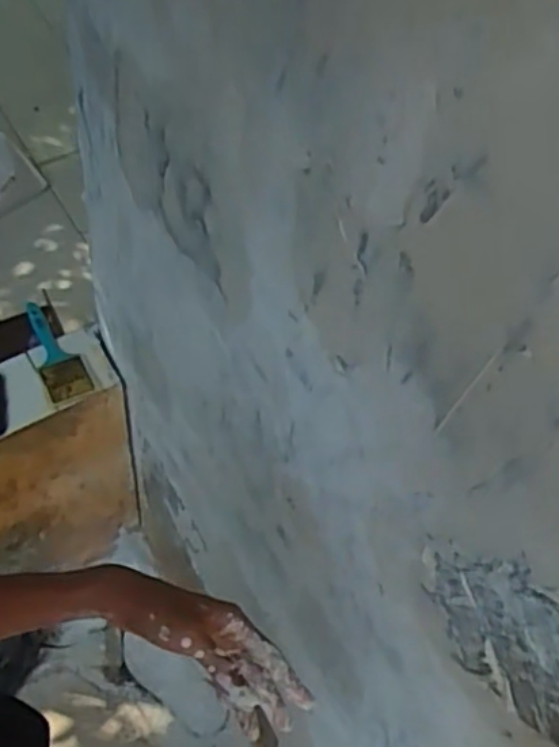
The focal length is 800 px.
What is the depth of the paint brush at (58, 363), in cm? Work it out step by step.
Opposite edges: (28, 303), (76, 398)
Real size parallel to the image plane ≈ 16.5 cm
Apparent size = sqrt((76 - 28)^2 + (398 - 303)^2) = 106 px
Distance = focal length * real size / apparent size = 800 * 16.5 / 106 = 124.5 cm
